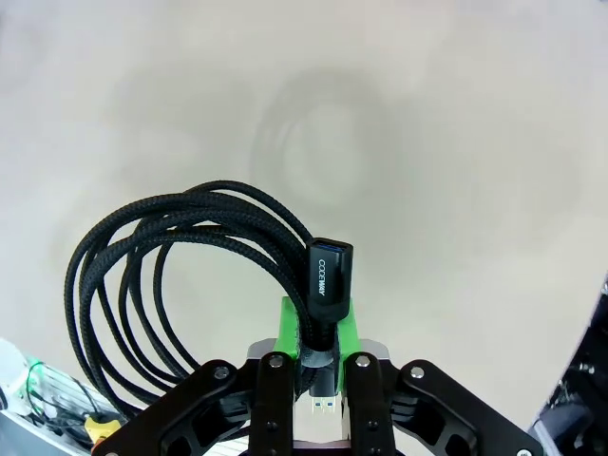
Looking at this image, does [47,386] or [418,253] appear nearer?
[418,253]

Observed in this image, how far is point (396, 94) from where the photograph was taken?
259 mm

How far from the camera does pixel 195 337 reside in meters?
0.339

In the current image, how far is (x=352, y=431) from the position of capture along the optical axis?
0.254 feet

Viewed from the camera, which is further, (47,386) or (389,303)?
(47,386)

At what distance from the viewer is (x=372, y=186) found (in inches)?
11.09

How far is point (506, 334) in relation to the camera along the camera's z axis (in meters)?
0.309

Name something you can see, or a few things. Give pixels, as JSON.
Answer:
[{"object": "braided cable", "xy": [153, 275]}]

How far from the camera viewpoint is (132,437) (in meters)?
0.071

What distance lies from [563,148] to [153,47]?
0.397 m

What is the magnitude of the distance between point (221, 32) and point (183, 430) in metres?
0.291

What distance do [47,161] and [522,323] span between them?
21.62 inches

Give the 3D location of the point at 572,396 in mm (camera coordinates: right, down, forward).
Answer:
(1466, 876, 1302)

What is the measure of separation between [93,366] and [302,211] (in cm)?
20.4

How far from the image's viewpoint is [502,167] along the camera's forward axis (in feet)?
0.870

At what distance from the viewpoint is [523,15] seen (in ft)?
0.725

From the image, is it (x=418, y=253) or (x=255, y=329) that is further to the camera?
(x=255, y=329)

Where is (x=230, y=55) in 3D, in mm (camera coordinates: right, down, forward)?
(-63, -154, 260)
